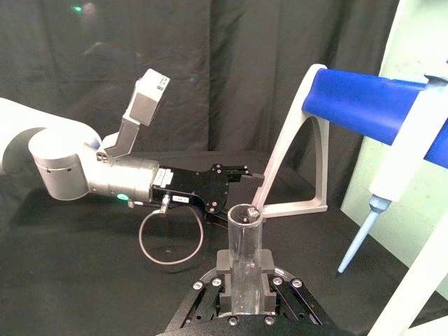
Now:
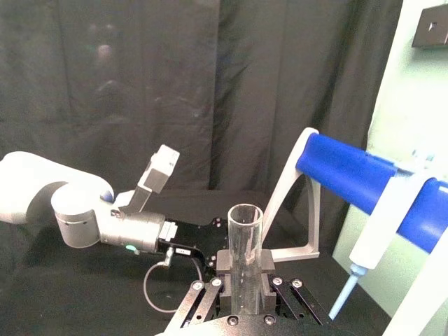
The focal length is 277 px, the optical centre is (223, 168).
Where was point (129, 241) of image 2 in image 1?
[120, 190]
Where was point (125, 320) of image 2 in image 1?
[122, 275]
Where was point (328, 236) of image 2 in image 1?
[333, 196]
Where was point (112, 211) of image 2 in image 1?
[98, 155]
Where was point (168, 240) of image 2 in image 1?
[163, 186]
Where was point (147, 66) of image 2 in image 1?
[134, 13]
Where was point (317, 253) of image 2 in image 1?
[325, 207]
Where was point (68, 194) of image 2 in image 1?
[46, 138]
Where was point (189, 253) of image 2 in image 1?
[187, 200]
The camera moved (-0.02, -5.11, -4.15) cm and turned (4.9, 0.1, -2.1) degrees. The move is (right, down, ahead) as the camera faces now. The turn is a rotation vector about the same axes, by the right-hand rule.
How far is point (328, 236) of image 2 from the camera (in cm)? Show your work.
In image 1: (333, 196)
Lens distortion: small
Without the rotation = (333, 196) rotated by (-4.9, -0.1, 2.1) degrees = (332, 224)
Disparity in y = 224 - 236 = -12 px
Pixels from centre = 224 - 168 = 56 px
Depth = (focal length * move down - pixels from centre * move ahead) / disparity = (277 * (-5.11) - 56 * (-4.15)) / (-12) = (-1415.47 - (-232.4)) / (-12) = -1183.07 / (-12) = 98.6 cm
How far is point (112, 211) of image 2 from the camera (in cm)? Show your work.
In image 1: (98, 155)
Lens distortion: small
Without the rotation = (98, 155) rotated by (-4.9, -0.1, 2.1) degrees = (98, 174)
Disparity in y = 174 - 211 = -37 px
Pixels from centre = 174 - 168 = 6 px
Depth = (focal length * move down - pixels from centre * move ahead) / disparity = (277 * (-5.11) - 6 * (-4.15)) / (-37) = (-1415.47 - (-24.9)) / (-37) = -1390.57 / (-37) = 37.6 cm
